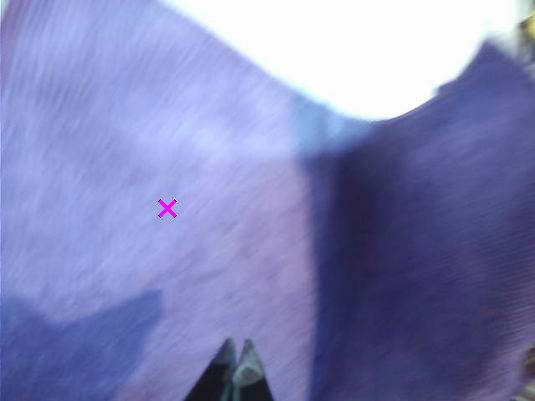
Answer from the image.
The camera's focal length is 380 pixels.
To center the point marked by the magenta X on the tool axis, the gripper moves 0.030 meters left and 0.011 meters up.
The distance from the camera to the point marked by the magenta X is 0.137 meters.
